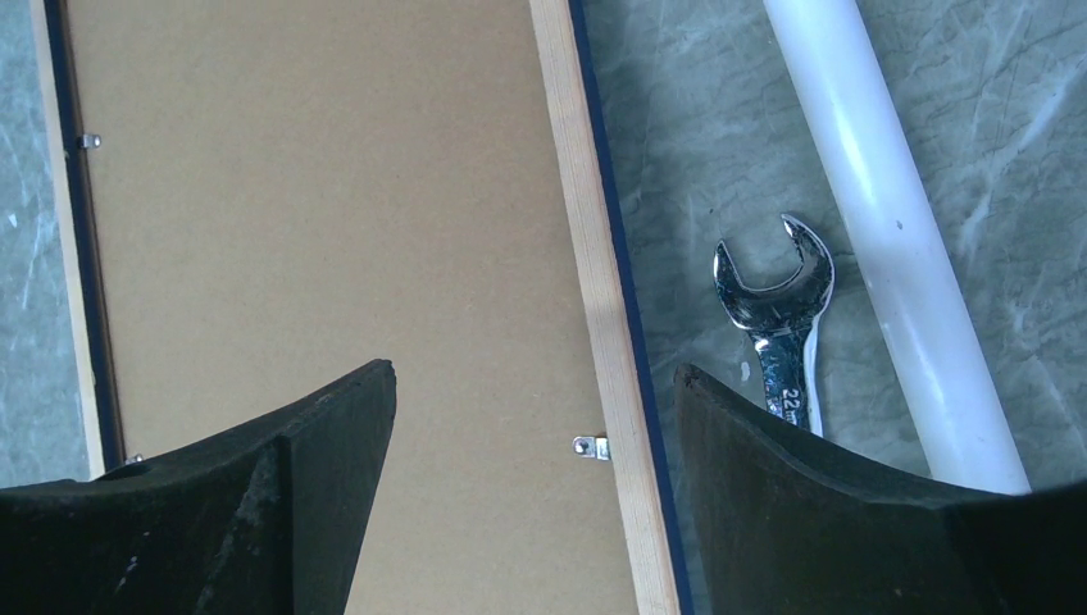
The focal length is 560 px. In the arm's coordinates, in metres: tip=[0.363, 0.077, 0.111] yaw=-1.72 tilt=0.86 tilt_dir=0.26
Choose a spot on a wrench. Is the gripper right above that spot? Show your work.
Wrench: pixel (776, 313)
Going straight down, the gripper lands at: (616, 336)
Offset right in the picture: about 0.056 m
Offset up in the picture: about 0.009 m
Picture right, in the arm's axes = (cos(yaw), sin(yaw)) = (cos(-1.72), sin(-1.72)) = (-0.149, -0.989)
Picture up, in the arm's axes = (-sin(yaw), cos(yaw)) = (0.989, -0.149)
Move = offset right * picture right + offset up * picture up = 0.056 * (-0.149, -0.989) + 0.009 * (0.989, -0.149) = (0.001, -0.057) m
Target = tip + move = (0.363, 0.077) + (0.001, -0.057) = (0.364, 0.020) m
Distance to move = sqrt(0.001^2 + (-0.057)^2) = 0.057 m
Lined up (within 0.02 m)? 0.057 >= 0.02, so no
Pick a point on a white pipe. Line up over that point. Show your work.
White pipe: pixel (915, 294)
Going straight down, the gripper lands at: (616, 336)
Offset right in the picture: about 0.098 m
Offset up in the picture: about 0.020 m
Picture right, in the arm's axes = (cos(yaw), sin(yaw)) = (cos(-1.72), sin(-1.72)) = (-0.149, -0.989)
Picture up, in the arm's axes = (-sin(yaw), cos(yaw)) = (0.989, -0.149)
Move = offset right * picture right + offset up * picture up = 0.098 * (-0.149, -0.989) + 0.020 * (0.989, -0.149) = (0.005, -0.100) m
Target = tip + move = (0.363, 0.077) + (0.005, -0.100) = (0.368, -0.023) m
Distance to move = sqrt(0.005^2 + (-0.100)^2) = 0.100 m
Lined up to begin with (within 0.02 m)? 0.100 >= 0.02, so no
